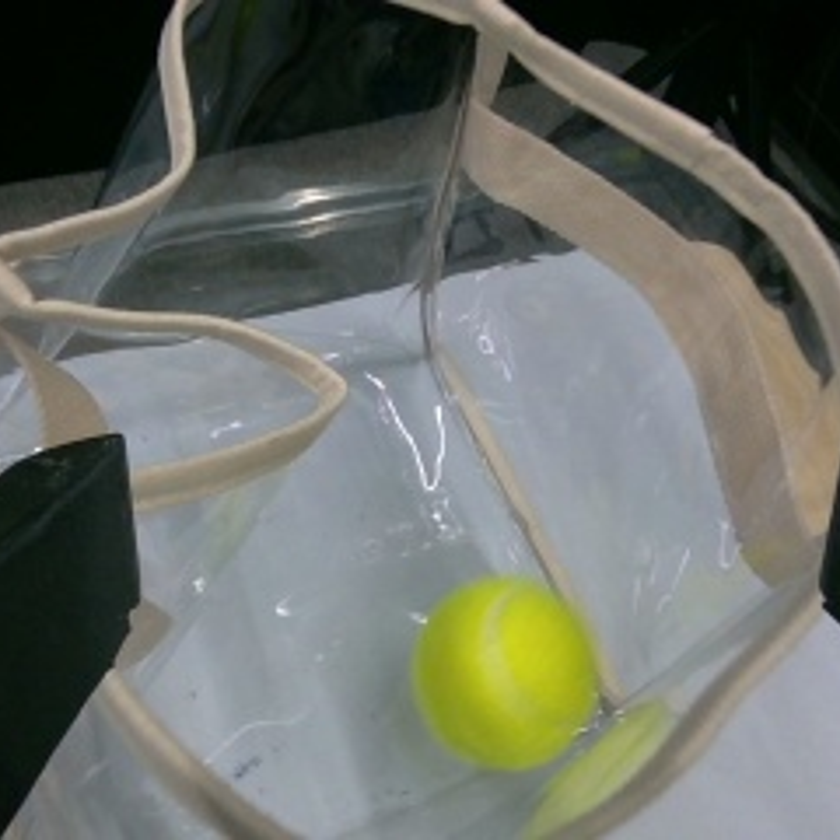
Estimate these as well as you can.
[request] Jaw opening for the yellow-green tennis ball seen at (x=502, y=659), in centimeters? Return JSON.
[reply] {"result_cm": 7.6}
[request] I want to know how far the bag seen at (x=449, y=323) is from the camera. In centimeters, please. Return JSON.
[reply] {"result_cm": 41.8}
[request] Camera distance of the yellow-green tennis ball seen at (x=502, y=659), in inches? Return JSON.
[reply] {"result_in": 12.1}
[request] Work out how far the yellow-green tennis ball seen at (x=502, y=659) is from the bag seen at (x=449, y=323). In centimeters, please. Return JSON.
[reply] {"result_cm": 18.7}
